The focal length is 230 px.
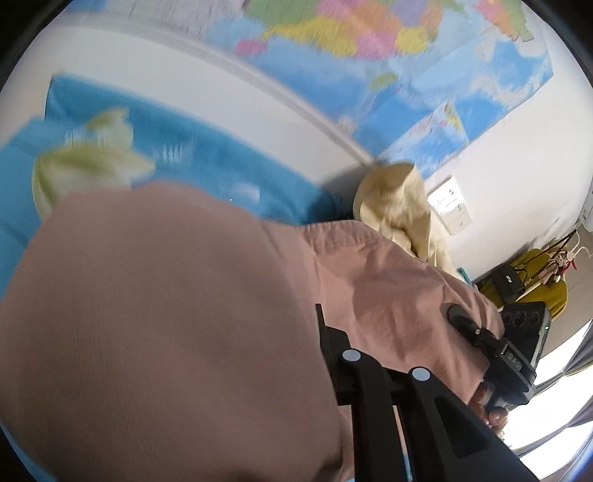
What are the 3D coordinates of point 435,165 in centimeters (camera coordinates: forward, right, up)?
(36.5, 27.2, 17.1)

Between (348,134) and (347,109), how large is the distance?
4.2cm

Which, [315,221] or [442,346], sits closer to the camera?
[442,346]

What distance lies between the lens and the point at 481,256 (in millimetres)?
740

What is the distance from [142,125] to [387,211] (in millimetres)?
370

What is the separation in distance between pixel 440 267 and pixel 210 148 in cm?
42.6

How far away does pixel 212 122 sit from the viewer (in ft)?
0.847

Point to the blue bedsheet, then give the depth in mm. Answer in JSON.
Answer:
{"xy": [208, 163], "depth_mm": 283}

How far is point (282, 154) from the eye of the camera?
32.1 centimetres

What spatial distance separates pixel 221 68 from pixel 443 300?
1.163 feet

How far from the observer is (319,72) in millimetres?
222

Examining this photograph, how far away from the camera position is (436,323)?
156 mm

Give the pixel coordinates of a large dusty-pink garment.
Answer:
(156, 319)

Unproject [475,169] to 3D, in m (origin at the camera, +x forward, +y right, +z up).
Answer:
(0.378, 0.407, 0.191)

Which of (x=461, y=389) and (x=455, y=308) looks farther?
(x=455, y=308)

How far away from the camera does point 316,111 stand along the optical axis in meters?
0.269

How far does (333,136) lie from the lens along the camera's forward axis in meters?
0.305

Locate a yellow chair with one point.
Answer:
[555, 295]

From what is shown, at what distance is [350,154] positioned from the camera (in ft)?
1.097

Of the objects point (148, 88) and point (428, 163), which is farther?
point (428, 163)
